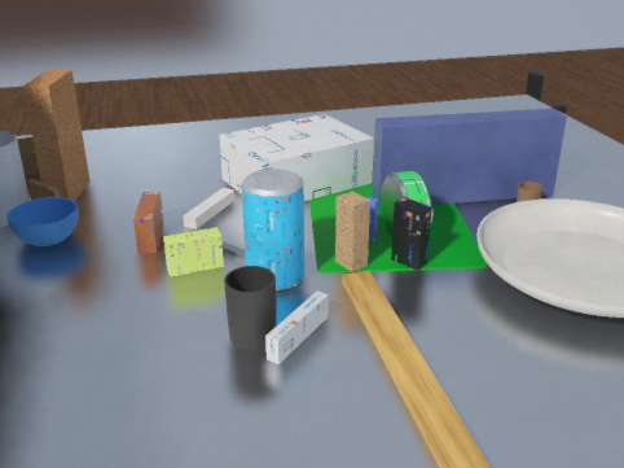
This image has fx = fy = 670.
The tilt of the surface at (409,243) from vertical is 0 degrees.
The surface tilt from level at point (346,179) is 90 degrees.
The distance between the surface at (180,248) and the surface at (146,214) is 7.8cm.
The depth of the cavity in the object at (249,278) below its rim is 6.2cm.
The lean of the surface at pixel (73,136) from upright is 0 degrees.
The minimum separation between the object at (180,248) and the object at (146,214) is 4.4cm.
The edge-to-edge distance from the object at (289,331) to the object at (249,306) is 1.1cm.
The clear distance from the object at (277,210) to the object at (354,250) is 4.2cm.
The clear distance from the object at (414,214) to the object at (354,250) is 3.2cm.
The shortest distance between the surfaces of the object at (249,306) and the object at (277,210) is 5.1cm.
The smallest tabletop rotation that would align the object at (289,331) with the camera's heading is 33 degrees.
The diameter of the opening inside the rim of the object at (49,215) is 7.7cm.
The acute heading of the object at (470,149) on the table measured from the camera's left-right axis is 10 degrees.
